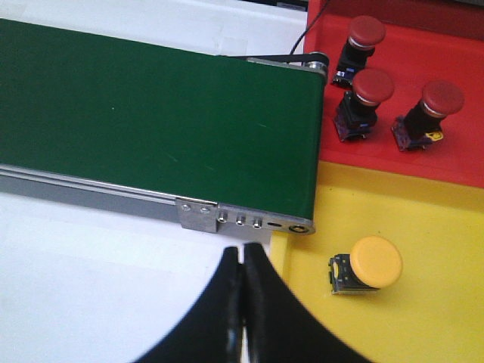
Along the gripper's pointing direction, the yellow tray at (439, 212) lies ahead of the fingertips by 240 millimeters.
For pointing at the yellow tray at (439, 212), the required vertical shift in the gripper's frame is down.
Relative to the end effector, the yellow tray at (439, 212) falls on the right.
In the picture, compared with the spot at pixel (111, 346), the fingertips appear higher.
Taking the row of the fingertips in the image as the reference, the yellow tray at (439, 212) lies above it.
